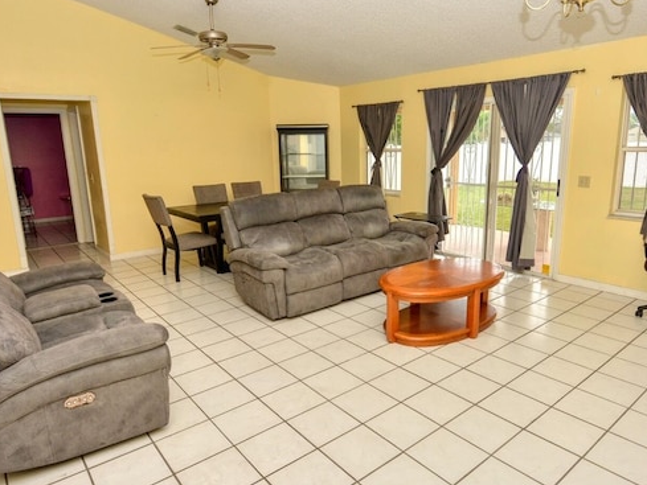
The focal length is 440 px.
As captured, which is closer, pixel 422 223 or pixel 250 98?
pixel 422 223

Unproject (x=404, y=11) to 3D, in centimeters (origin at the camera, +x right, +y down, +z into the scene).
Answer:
(78, -221, 413)

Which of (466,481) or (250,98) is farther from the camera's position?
(250,98)

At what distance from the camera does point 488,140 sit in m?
5.34

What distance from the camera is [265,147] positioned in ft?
24.2

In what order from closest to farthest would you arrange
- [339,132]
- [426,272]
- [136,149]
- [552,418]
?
1. [552,418]
2. [426,272]
3. [136,149]
4. [339,132]

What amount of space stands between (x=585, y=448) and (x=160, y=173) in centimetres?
600

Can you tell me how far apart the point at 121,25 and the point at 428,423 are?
6.05 meters

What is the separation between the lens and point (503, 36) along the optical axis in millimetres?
4338

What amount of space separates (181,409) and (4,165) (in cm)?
440

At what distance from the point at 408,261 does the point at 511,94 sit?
2.25 m

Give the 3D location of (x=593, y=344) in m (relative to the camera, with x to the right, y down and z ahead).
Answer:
(2.13, 0.80, 3.32)

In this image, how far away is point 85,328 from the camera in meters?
2.79

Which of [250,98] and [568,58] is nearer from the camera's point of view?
[568,58]

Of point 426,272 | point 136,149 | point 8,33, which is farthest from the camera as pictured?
point 136,149

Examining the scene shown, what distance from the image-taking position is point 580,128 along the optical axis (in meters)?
4.43

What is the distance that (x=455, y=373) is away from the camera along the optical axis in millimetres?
2977

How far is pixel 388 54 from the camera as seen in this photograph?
5.45 meters

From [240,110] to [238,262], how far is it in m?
3.59

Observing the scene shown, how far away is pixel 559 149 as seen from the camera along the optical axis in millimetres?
4681

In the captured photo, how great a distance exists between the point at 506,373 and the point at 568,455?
0.81 metres

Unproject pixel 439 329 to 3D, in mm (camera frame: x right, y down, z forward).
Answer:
(952, 711, 3518)

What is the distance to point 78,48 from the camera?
18.6 feet
